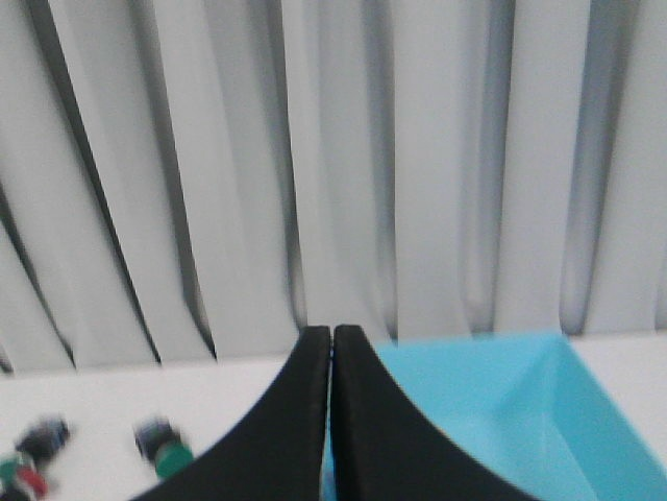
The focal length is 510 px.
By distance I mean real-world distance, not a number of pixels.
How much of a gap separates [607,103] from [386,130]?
0.23 m

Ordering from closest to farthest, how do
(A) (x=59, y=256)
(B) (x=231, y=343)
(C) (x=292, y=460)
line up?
(C) (x=292, y=460) → (A) (x=59, y=256) → (B) (x=231, y=343)

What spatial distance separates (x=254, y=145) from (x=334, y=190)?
0.10 meters

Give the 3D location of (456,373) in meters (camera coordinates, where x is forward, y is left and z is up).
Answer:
(0.529, -0.130, -0.138)

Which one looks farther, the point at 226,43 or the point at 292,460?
the point at 226,43

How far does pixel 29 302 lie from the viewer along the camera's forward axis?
0.67m

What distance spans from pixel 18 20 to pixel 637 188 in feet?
2.15

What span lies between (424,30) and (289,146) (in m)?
0.19

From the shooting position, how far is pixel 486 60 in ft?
1.76

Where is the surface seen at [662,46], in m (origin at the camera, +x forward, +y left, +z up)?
(0.493, -0.317, 0.183)

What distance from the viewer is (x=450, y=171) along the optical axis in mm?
557

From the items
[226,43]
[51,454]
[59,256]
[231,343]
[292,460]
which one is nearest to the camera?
[292,460]

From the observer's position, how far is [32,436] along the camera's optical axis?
55.8cm

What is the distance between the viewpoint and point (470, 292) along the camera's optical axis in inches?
25.75

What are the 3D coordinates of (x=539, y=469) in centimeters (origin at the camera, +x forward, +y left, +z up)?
(48.3, -19.5, -21.5)

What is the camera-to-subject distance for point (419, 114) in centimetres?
53.3

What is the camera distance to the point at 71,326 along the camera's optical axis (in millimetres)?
696

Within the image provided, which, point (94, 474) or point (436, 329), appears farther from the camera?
point (436, 329)

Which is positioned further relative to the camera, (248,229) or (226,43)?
(248,229)

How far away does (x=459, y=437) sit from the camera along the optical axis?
529mm

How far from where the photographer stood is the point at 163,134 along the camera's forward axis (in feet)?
1.88

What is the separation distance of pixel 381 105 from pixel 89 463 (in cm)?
49.8

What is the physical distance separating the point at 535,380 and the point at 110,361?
543 millimetres
